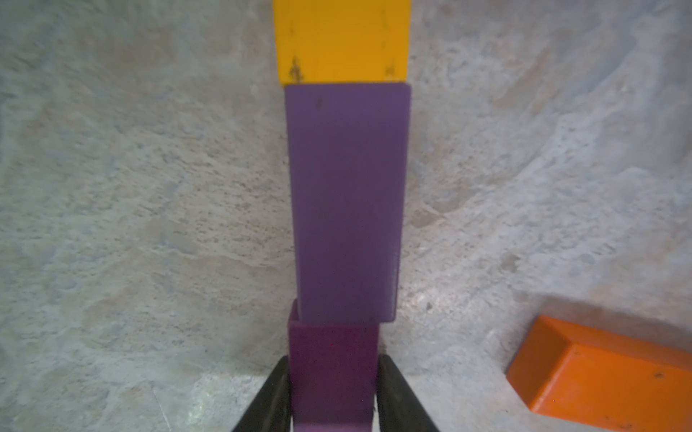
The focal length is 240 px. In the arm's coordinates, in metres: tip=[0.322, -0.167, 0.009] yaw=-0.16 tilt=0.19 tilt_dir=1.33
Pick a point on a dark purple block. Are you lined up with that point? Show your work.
Dark purple block: at (333, 347)
Going straight down, the gripper lands at: (336, 364)
Error right in the image ≈ -0.001 m
Error up in the image ≈ 0.020 m
Image right, in the arm's axes = (cos(yaw), sin(yaw)) = (cos(-0.16), sin(-0.16)) = (0.987, -0.159)
Image up, in the arm's axes = (-sin(yaw), cos(yaw)) = (0.159, 0.987)
Move = error right × image right + error up × image up = -0.001 × (0.987, -0.159) + 0.020 × (0.159, 0.987) = (0.002, 0.020) m
New position = tip + move = (0.322, -0.167) + (0.002, 0.020) = (0.324, -0.147) m
Length of the move = √(0.002² + 0.020²) = 0.02010 m
Lined up (within 0.02 m)? 0.02010 ≥ 0.02, so no
